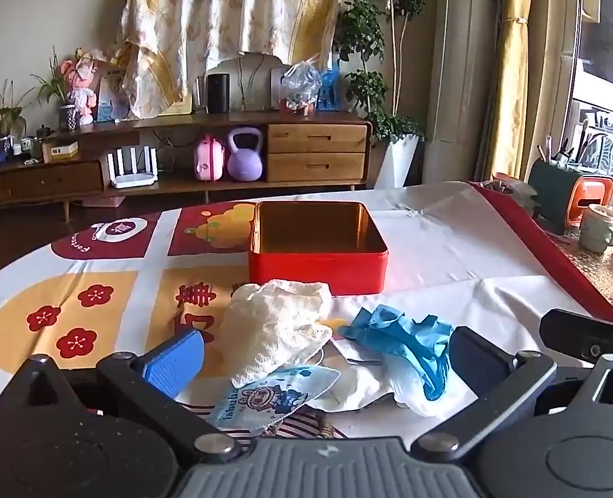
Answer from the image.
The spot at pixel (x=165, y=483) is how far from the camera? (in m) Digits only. 0.05
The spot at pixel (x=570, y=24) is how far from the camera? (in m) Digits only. 1.30
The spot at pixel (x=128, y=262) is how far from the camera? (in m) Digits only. 0.56
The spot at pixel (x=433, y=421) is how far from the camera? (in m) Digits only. 0.32
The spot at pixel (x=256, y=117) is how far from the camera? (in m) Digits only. 1.82
